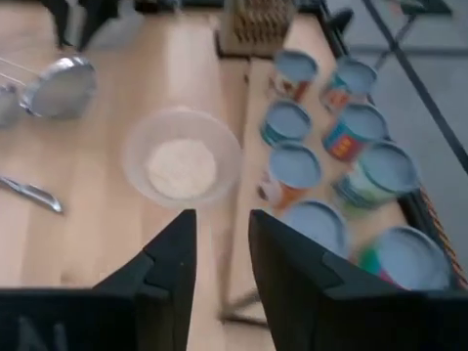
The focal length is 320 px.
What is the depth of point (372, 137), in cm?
40.5
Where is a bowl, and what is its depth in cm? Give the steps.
Pixel: (179, 122)
Opposite edges: (123, 157), (240, 157)
Span in pixels = 240 − 123 = 117 px
Real span ≈ 15.6 cm
Depth = focal length × real span ÷ span in pixels = 320 × 15.6 ÷ 117 = 42.7 cm
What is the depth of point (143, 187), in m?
0.404
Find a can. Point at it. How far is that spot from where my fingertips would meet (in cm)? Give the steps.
Where the fingertips would meet: pixel (224, 229), depth ≈ 10.9 cm
Can: pixel (360, 127), depth ≈ 41.3 cm
Forward = object depth − fingertip depth = 41.3 − 10.9 = 30.4 cm
Right of the fingertips ≈ 20.8 cm
Down from the fingertips ≈ -8.1 cm
Straight-line distance = √(forward² + right² + down²) = √(30.4² + 20.8² + (-8.1)²) = 37.7 cm
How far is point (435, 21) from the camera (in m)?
2.489
